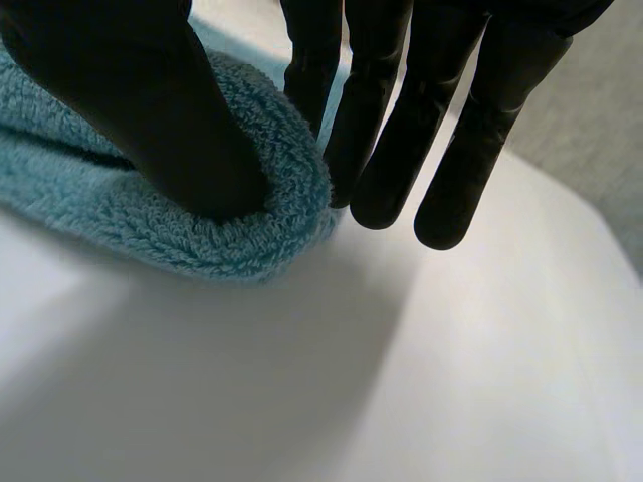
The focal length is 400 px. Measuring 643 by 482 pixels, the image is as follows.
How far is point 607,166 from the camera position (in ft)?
1.88

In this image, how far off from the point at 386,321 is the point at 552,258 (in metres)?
0.22

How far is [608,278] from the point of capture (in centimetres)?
35.7

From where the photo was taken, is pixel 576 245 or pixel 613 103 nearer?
pixel 576 245

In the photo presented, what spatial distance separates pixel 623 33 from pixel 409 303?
55.7 cm

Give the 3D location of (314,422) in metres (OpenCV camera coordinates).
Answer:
(-0.001, 0.057, 0.122)

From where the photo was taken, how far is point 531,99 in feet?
1.87

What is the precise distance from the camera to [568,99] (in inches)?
21.86

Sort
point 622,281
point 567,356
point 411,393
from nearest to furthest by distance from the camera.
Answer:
1. point 411,393
2. point 567,356
3. point 622,281

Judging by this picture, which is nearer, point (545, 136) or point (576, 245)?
point (576, 245)

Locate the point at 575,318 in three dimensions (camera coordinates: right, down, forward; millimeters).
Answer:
(167, 53, 254)

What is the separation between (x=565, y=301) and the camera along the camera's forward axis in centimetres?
26.5

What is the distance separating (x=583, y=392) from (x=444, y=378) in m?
0.09

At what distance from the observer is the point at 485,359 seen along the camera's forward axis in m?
0.18

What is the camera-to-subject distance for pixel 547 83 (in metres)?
0.56

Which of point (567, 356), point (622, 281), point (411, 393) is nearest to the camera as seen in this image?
point (411, 393)

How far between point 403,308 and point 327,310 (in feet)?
0.14

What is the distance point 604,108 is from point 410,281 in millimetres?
533

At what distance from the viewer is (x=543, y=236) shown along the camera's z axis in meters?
0.35

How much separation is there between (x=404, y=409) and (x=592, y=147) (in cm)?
59.6

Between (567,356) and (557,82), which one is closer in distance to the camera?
(567,356)

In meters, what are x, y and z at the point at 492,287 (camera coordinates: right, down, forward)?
(0.101, 0.029, 0.228)

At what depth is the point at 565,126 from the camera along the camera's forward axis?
570 millimetres
